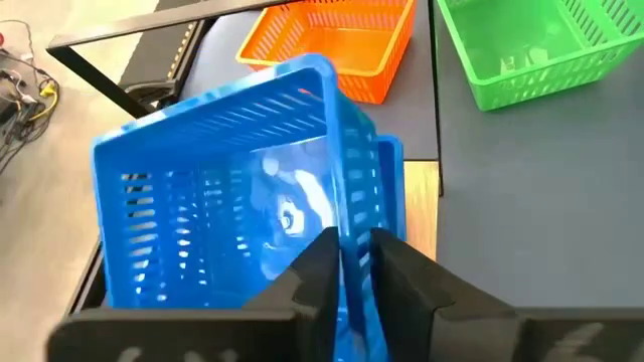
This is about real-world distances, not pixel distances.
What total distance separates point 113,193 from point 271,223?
0.299ft

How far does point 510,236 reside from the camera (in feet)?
0.73

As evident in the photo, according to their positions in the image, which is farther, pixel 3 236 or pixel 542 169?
pixel 3 236

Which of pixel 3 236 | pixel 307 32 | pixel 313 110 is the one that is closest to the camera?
pixel 313 110

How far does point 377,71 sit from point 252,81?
16.8 centimetres

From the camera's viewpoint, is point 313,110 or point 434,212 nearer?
point 313,110

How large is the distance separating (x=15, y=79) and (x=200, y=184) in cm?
337.6

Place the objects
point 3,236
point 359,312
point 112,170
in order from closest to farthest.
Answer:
point 359,312
point 112,170
point 3,236

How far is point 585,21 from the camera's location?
25.1 cm

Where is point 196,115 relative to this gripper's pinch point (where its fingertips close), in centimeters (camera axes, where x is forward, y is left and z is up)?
(2.8, 6.4, 4.8)

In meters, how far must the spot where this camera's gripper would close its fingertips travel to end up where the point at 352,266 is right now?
0.01

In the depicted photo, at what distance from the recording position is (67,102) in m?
2.26

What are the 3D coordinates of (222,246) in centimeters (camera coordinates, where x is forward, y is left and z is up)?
(21.1, 6.6, -4.1)

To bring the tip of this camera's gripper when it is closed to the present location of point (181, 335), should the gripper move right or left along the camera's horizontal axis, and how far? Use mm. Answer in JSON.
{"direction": "left", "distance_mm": 26}

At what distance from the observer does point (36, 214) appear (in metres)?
1.87

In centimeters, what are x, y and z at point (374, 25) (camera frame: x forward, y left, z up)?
(33.8, -5.2, 16.5)

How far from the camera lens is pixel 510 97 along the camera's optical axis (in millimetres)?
244

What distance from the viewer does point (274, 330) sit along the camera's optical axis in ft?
0.12

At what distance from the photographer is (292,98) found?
119mm

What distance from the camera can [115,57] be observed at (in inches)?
88.43

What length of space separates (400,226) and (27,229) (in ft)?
8.02

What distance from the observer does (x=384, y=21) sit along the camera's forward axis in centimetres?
33.0

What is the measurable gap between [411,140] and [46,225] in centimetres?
224.7

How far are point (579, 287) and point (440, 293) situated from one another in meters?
0.20

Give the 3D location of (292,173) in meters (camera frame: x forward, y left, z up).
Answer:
(0.175, 0.017, 0.006)

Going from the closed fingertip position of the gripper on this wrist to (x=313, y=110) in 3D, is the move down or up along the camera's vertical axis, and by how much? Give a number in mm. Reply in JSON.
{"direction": "up", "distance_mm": 48}

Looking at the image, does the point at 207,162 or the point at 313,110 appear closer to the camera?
the point at 313,110
